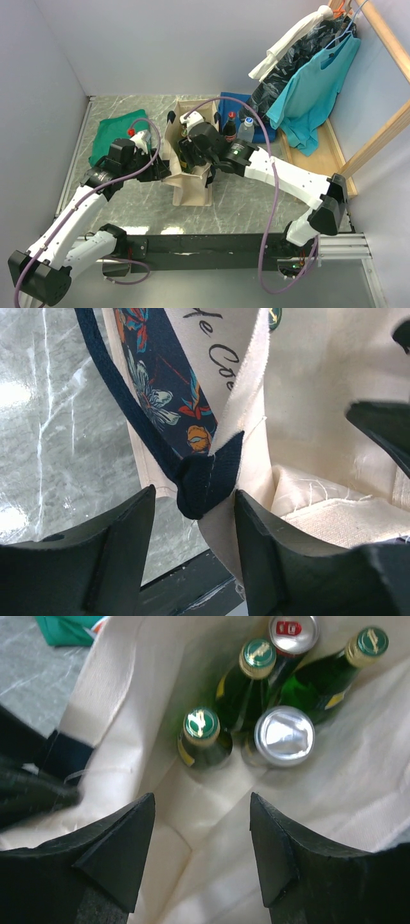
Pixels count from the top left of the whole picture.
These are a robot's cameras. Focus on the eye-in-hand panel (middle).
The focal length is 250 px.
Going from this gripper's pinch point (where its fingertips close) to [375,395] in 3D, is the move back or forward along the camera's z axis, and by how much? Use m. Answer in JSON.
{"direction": "forward", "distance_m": 0.037}

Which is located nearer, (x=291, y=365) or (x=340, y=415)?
(x=340, y=415)

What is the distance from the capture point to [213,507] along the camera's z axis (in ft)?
0.434

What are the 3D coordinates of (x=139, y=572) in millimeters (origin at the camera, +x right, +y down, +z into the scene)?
(-30, 51, 117)

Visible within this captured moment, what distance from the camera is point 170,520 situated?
1.106 ft

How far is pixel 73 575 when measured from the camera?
0.058 metres

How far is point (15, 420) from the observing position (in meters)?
0.237

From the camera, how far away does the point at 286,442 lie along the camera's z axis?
0.259 m

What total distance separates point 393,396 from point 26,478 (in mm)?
326

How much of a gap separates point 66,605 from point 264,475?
0.126m

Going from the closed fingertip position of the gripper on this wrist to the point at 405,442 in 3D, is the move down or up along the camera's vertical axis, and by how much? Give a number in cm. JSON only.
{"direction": "up", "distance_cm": 2.8}

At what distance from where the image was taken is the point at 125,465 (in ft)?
0.971

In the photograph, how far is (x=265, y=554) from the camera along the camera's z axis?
74 millimetres

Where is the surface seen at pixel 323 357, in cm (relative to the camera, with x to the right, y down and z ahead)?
(11.0, -9.8, 23.0)

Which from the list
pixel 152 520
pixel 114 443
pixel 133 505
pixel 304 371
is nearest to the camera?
pixel 133 505

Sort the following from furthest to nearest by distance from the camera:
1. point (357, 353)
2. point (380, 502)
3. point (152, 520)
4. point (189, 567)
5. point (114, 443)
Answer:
point (189, 567) → point (114, 443) → point (357, 353) → point (380, 502) → point (152, 520)

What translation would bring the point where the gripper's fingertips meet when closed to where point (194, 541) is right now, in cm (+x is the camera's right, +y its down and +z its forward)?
(-0.9, 9.4, 21.1)

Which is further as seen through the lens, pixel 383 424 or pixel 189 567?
pixel 189 567

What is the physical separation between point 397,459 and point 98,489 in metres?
0.271

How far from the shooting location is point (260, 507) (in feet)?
0.365

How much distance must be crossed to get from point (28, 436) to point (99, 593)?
23.1cm

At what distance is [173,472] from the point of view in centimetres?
12.0

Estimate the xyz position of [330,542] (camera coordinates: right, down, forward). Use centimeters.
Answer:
(7.2, 4.4, 14.1)

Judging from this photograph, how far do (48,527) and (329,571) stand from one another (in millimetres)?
291

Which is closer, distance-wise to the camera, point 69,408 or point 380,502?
point 380,502

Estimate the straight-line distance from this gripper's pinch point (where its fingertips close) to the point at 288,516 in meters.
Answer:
0.060

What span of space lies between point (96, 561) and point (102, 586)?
1.0 centimetres
